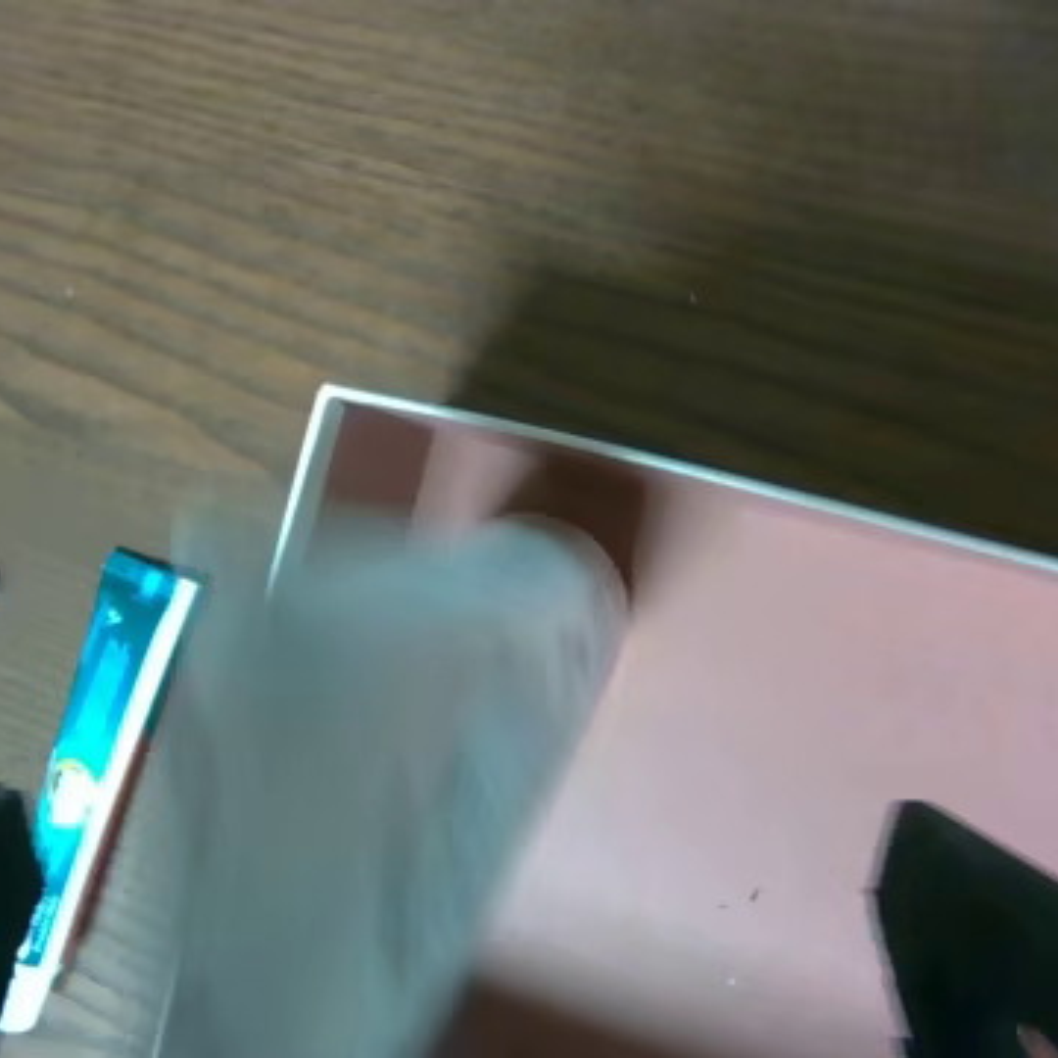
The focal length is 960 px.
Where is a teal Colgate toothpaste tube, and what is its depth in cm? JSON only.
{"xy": [148, 592], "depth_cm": 28.2}
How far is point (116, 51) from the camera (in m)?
0.290
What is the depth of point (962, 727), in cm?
24.2
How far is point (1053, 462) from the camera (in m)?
0.238
